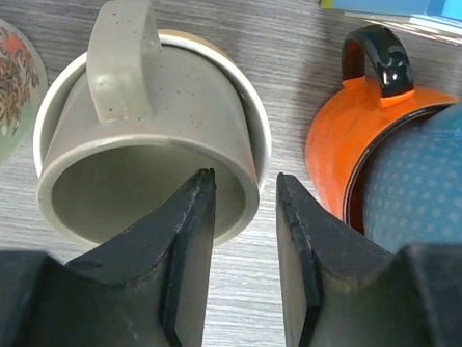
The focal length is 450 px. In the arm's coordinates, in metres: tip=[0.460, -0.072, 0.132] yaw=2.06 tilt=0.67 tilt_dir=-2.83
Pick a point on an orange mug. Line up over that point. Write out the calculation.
Orange mug: at (375, 105)
Going straight down, the gripper lands at: (243, 180)
Offset right in the picture ≈ 0.064 m
Offset up in the picture ≈ 0.016 m
Picture right, in the arm's axes = (cos(yaw), sin(yaw)) = (cos(2.06), sin(2.06)) = (-0.470, 0.883)
Picture up, in the arm's axes = (-sin(yaw), cos(yaw)) = (-0.883, -0.470)
Move = offset right × picture right + offset up × picture up = 0.064 × (-0.470, 0.883) + 0.016 × (-0.883, -0.470) = (-0.044, 0.049) m
Target = tip + move = (0.460, -0.072) + (-0.044, 0.049) = (0.416, -0.023) m
Length of the move = √((-0.044)² + 0.049²) = 0.066 m
Lined up before moving (within 0.02 m)? 0.066 ≥ 0.02, so no
